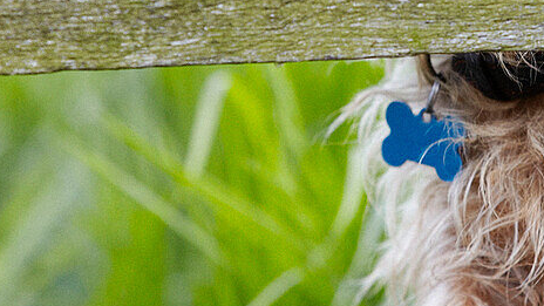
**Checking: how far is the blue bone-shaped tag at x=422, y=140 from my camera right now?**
~28.2 in.

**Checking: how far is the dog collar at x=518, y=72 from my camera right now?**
~26.7 in.

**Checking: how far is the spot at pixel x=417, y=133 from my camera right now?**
~28.2 in.

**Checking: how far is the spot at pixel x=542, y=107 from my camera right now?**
~27.1 in.

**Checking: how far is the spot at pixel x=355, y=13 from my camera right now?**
~21.0 in.

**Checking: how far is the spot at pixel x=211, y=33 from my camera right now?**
~20.9 in.

